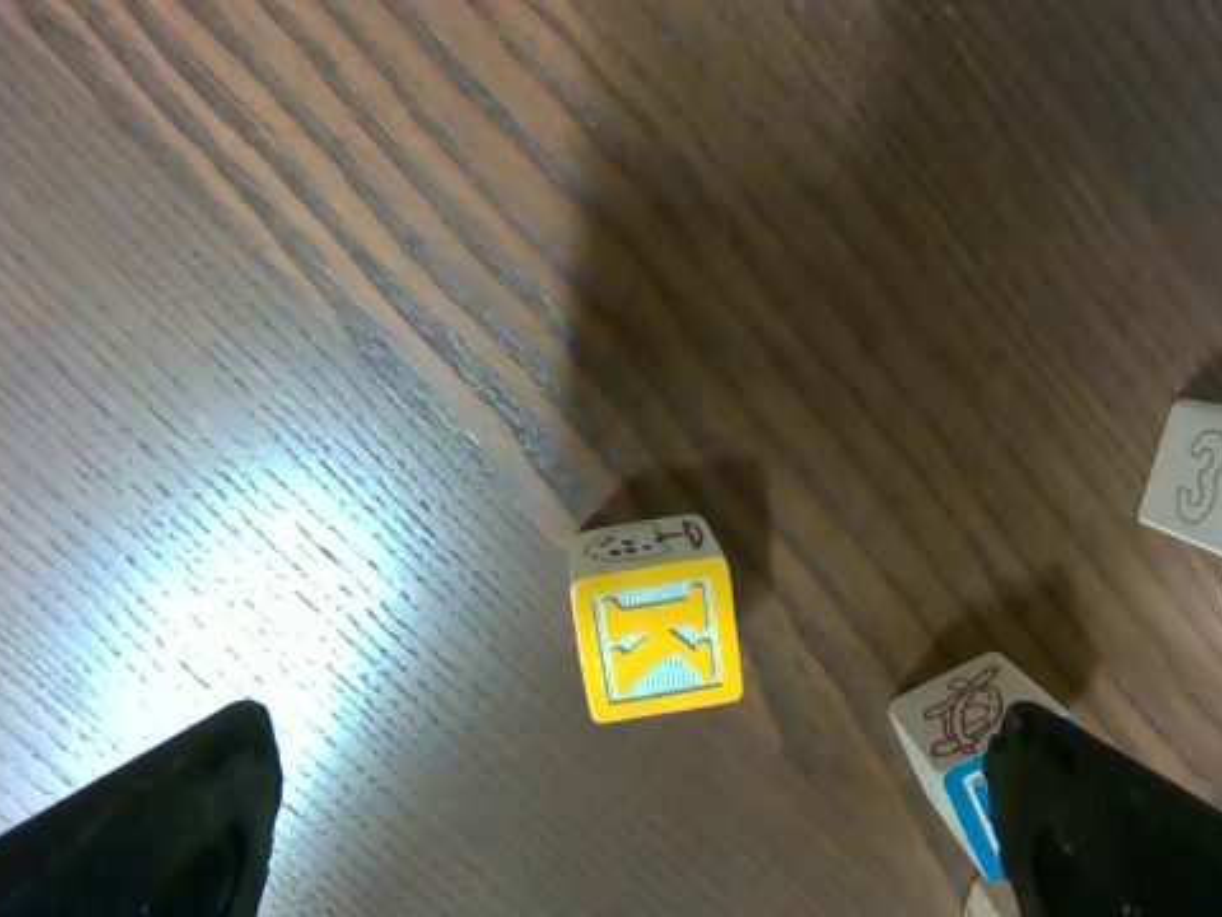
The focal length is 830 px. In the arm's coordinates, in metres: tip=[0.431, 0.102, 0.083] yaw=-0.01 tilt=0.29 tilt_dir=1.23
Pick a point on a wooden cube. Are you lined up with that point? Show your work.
Wooden cube: pixel (653, 594)
Where the gripper would land: (591, 584)
Gap right in the image ≈ 0.011 m
Gap up in the image ≈ -0.002 m
Image right, in the arm's axes = (cos(yaw), sin(yaw)) = (cos(-0.01), sin(-0.01)) = (1.000, -0.010)
Image up, in the arm's axes = (-sin(yaw), cos(yaw)) = (0.010, 1.000)
Move = gap right · image right + gap up · image up = 0.011 · (1.000, -0.010) + (-0.002) · (0.010, 1.000) = (0.011, -0.002) m
Goal = tip + move = (0.431, 0.102) + (0.011, -0.002) = (0.442, 0.100) m
Length of the move = √(0.011² + (-0.002)²) = 0.011 m
Lined up (within 0.02 m)? 0.011 < 0.02, so yes
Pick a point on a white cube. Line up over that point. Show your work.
White cube: pixel (945, 714)
Where the gripper would land: (591, 584)
Gap right in the image ≈ 0.079 m
Gap up in the image ≈ -0.037 m
Image right, in the arm's axes = (cos(yaw), sin(yaw)) = (cos(-0.01), sin(-0.01)) = (1.000, -0.010)
Image up, in the arm's axes = (-sin(yaw), cos(yaw)) = (0.010, 1.000)
Move = gap right · image right + gap up · image up = 0.079 · (1.000, -0.010) + (-0.037) · (0.010, 1.000) = (0.079, -0.038) m
Goal = tip + move = (0.431, 0.102) + (0.079, -0.038) = (0.510, 0.064) m
Length of the move = √(0.079² + (-0.038)²) = 0.088 m
Lined up before moving (within 0.02 m)? 0.088 ≥ 0.02, so no
